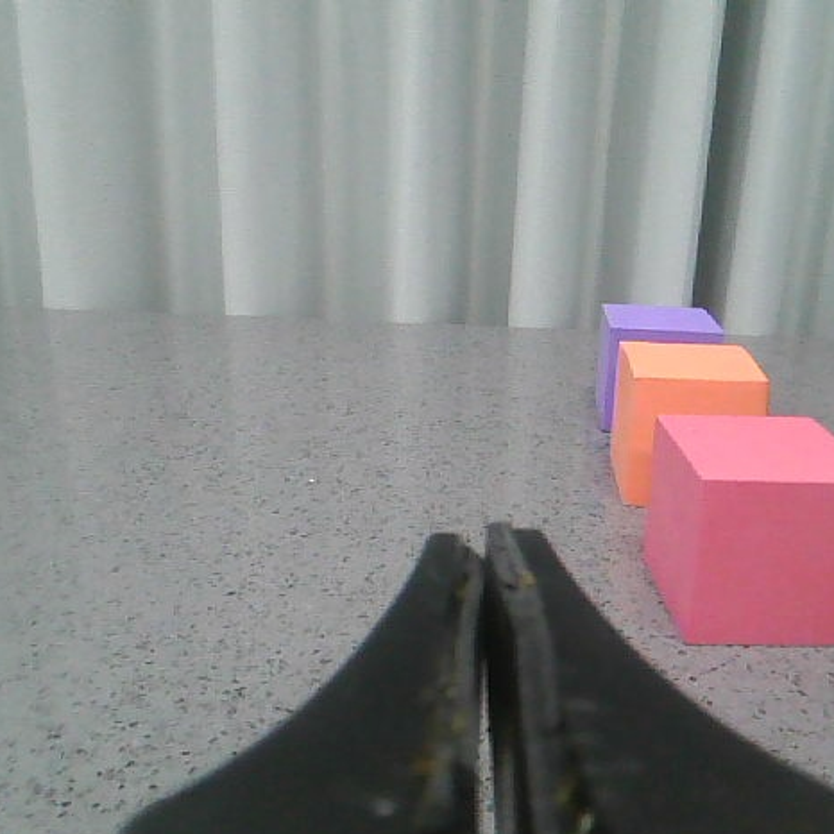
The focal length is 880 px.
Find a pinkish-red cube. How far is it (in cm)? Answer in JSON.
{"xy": [763, 518], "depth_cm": 28.2}
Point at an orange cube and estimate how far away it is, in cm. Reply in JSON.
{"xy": [664, 376], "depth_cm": 37.9}
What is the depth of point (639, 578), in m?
0.335
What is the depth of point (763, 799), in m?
0.062
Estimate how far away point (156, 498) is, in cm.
38.7
